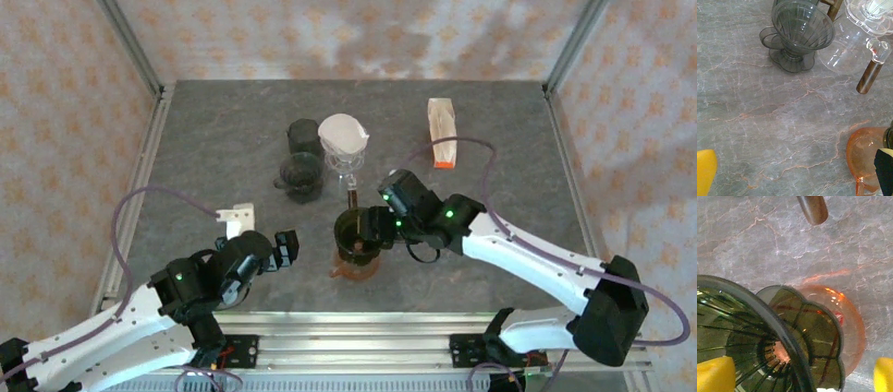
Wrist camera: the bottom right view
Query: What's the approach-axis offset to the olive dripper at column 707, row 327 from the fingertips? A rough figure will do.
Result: Approximately 4 cm.
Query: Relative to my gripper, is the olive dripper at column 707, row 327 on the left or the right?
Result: Left.
